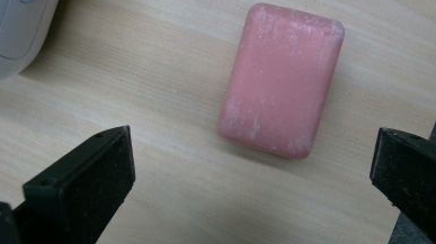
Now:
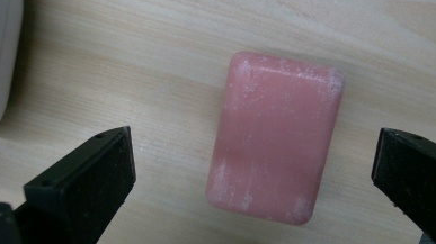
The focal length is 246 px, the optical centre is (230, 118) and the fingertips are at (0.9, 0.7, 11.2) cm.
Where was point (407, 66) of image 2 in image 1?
[398, 35]
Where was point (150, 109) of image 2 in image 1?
[170, 59]
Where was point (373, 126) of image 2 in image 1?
[367, 85]
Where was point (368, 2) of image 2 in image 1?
out of view
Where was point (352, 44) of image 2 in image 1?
[352, 12]
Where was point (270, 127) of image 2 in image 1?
[279, 64]
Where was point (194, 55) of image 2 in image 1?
[214, 14]
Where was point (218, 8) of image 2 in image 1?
out of view
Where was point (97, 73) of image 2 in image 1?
[126, 25]
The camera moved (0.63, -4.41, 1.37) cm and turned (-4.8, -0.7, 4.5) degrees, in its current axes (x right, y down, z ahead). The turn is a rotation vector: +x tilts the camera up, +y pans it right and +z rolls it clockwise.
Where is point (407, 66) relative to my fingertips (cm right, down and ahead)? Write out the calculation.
Same point in image 1: (398, 35)
Lens distortion: small
Without the rotation = (398, 35) rotated by (4.8, 0.7, -4.5) degrees = (400, -3)
Disparity in y = -3 - 66 = -69 px
Pixels from centre = -3 - 118 = -121 px
Depth = (focal length * move down - pixels from centre * move ahead) / disparity = (246 * (-4.41) - (-121) * 1.37) / (-69) = (-1084.86 - (-165.77)) / (-69) = -919.09 / (-69) = 13.3 cm
Right of the camera = (x - centre x) * depth / focal length = (407 - 230) * 13.3 / 246 = 9.6 cm
Down from the camera = (y - centre y) * depth / focal length = (66 - 118) * 13.3 / 246 = -2.8 cm
From the fingertips = (right, down, depth) - fingertips = (9.6, -2.8, 13.3) - (0.9, 0.7, 11.2) = (8.7, -3.5, 2.1) cm
Is that point where the fingertips would close? no
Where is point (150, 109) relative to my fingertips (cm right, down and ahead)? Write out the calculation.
Same point in image 1: (170, 59)
Lens distortion: small
Without the rotation = (170, 59) rotated by (4.8, 0.7, -4.5) degrees = (166, 42)
Disparity in y = 42 - 109 = -67 px
Pixels from centre = 42 - 118 = -76 px
Depth = (focal length * move down - pixels from centre * move ahead) / disparity = (246 * (-4.41) - (-76) * 1.37) / (-67) = (-1084.86 - (-104.12)) / (-67) = -980.74 / (-67) = 14.6 cm
Right of the camera = (x - centre x) * depth / focal length = (150 - 230) * 14.6 / 246 = -4.7 cm
Down from the camera = (y - centre y) * depth / focal length = (109 - 118) * 14.6 / 246 = -0.5 cm
From the fingertips = (right, down, depth) - fingertips = (-4.7, -0.5, 14.6) - (0.9, 0.7, 11.2) = (-5.6, -1.2, 3.4) cm
Is that point where the fingertips would close? no
